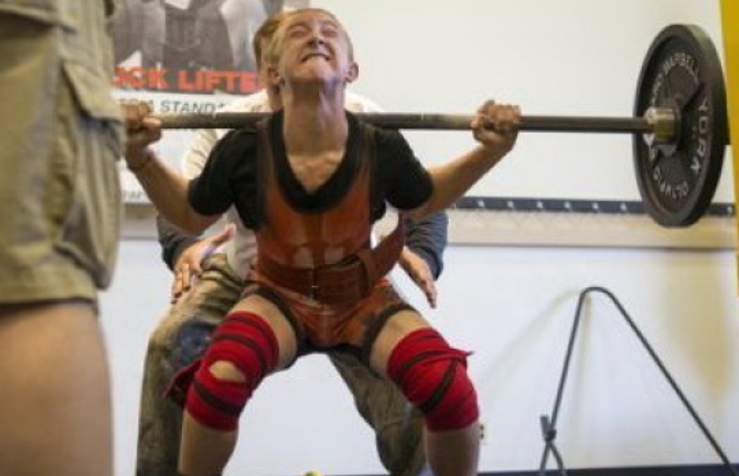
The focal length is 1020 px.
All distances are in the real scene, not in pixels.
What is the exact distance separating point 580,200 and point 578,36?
710 mm

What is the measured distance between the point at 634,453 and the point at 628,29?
1.78 m

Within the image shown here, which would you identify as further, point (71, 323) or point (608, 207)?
point (608, 207)

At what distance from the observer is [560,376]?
165 inches

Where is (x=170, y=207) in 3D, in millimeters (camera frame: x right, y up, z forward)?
(-375, 58, 1898)

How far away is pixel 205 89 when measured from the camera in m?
3.89

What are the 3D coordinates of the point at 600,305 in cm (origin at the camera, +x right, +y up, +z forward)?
(95, -28, 427)

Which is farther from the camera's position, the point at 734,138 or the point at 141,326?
the point at 141,326

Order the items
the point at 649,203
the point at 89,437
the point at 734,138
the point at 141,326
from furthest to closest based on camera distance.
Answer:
the point at 141,326 → the point at 649,203 → the point at 734,138 → the point at 89,437

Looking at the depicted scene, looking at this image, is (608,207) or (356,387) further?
(608,207)

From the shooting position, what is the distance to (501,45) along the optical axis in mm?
4284

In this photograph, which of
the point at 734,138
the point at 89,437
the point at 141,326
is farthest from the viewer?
the point at 141,326

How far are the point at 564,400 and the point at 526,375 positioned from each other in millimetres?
188

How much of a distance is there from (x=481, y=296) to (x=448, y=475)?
2468mm

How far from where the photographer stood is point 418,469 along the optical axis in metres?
2.26

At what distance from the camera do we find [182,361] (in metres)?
2.22

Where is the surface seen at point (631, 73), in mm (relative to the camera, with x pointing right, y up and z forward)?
(1117, 706, 4406)

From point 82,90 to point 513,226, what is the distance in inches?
139

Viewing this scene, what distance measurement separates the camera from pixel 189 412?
66.0 inches

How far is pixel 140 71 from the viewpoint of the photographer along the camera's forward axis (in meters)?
3.83

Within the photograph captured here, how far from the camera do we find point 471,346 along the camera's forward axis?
13.6ft

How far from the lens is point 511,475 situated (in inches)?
160

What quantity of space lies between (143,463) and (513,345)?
228 cm
